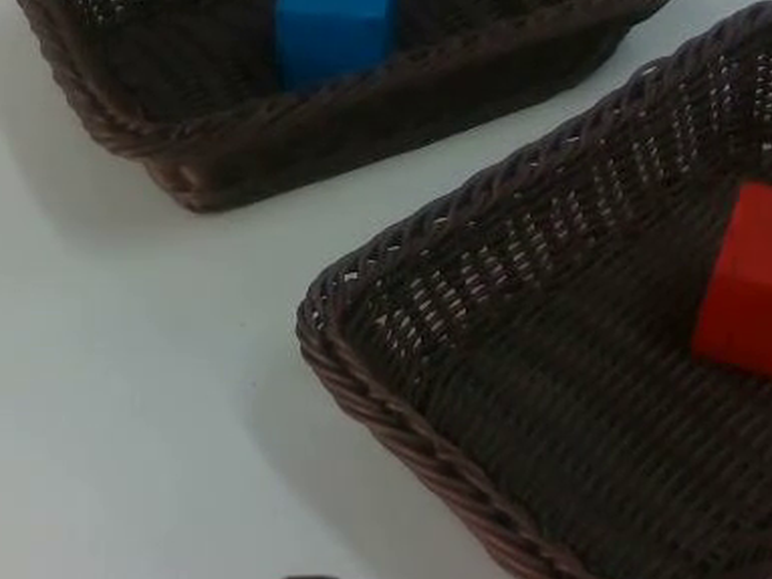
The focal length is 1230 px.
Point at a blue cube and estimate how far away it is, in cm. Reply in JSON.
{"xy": [335, 11], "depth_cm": 54.5}
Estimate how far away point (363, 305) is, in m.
0.45
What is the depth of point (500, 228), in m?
0.48
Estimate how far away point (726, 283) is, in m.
0.45
